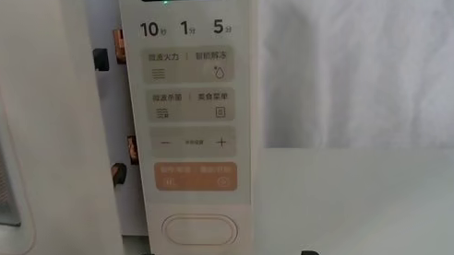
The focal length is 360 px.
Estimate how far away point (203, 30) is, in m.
0.220
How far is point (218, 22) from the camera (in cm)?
21.8
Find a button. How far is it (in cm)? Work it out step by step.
Location: (216, 230)
Opposite edges: (162, 230), (236, 230)
Size in pixels = 236 - 162 = 74 px
Physical size ≈ 5.7 cm
Depth = focal length * physical size / size in pixels = 360 * 5.7 / 74 = 27.7 cm
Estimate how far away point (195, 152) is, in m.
0.252
